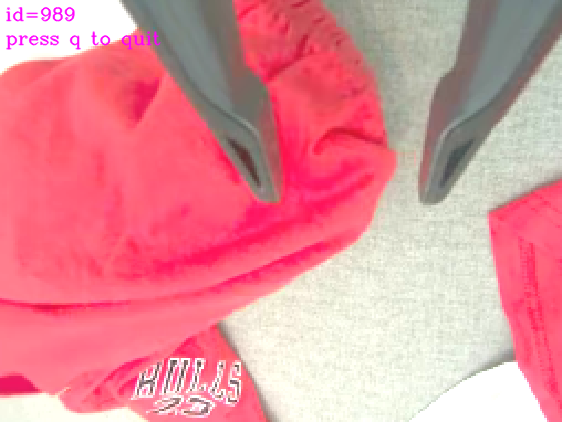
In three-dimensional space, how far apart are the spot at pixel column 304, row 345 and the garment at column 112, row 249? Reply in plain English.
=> Close to 12.3 centimeters.
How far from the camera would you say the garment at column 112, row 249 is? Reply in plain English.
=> 13.3 centimeters.
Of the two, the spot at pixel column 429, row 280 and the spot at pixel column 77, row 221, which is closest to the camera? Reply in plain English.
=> The spot at pixel column 77, row 221, I think.
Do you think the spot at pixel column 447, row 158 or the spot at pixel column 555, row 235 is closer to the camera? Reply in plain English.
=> The spot at pixel column 447, row 158 is nearer the lens.
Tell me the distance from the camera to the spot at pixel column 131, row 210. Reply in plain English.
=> Depth: 12.8 centimeters.
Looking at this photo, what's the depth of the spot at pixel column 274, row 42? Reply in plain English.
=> About 11.7 centimeters.
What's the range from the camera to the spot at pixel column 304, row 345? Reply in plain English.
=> Looks like 21.9 centimeters.
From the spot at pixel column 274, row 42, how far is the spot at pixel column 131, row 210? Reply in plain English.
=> approx 6.5 centimeters
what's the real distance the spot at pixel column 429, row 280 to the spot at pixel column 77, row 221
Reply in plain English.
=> Around 14.2 centimeters, point to point.
